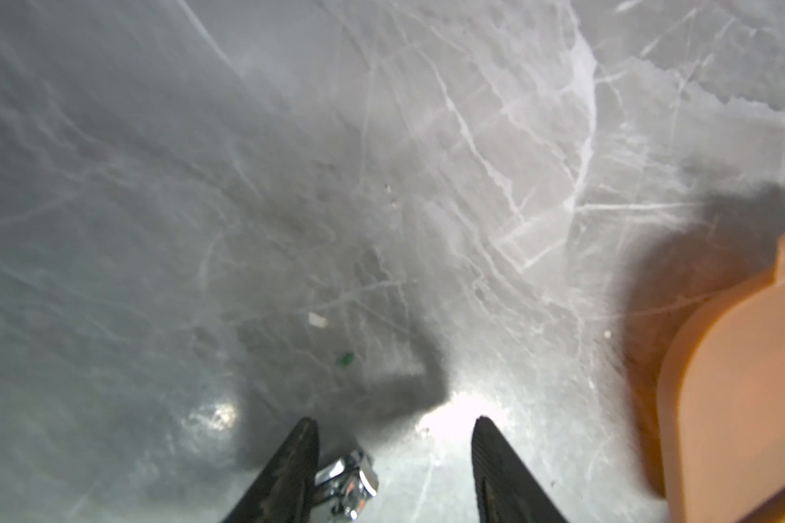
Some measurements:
How far forward must the end effector still travel before its fingertips come level with the brown case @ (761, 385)? Report lengths in centimetres. Roughly is fine. Answer: Close to 2 cm.
Where's the brown case relative to the claw, left or right? Answer: Looks like right.
